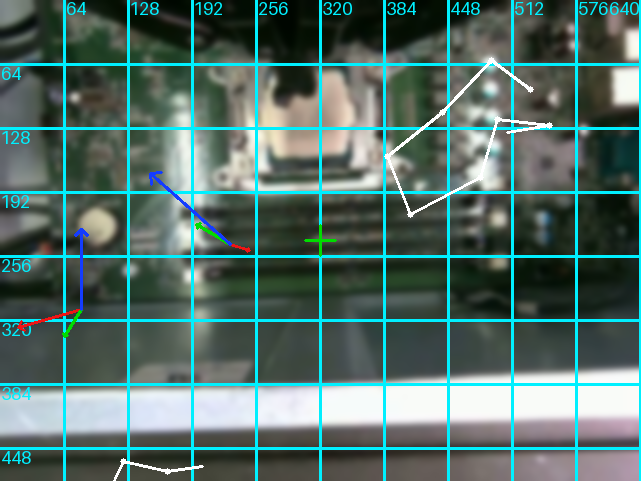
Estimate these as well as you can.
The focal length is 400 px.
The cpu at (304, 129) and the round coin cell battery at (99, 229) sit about 12.0 centimeters from each other.
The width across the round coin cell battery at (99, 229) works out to 2.3 centimeters.
